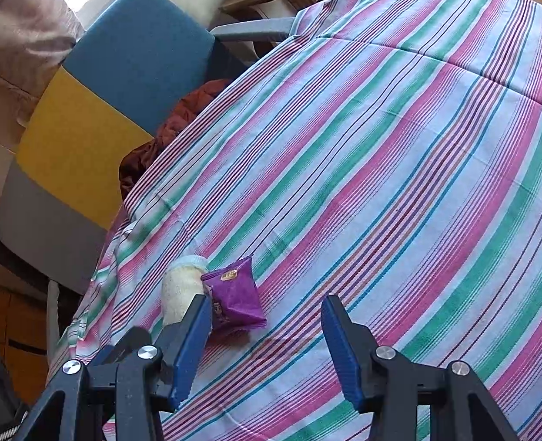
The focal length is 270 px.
- Range to point [320, 181]?
- Around 230 millimetres
- is point [346, 409] nearer to camera compared to point [433, 50]
Yes or no?
- Yes
- In the actual world, point [433, 50] is how far from point [337, 215]?
- Around 224 millimetres
- Would point [153, 126] be more than 500 millimetres from the camera in this shot? Yes or no?
- Yes
- Give the depth of point [264, 391] relative to the camera.
- Around 176 millimetres
- how far away is point [337, 215] from the camera in this shot
- Around 205 millimetres
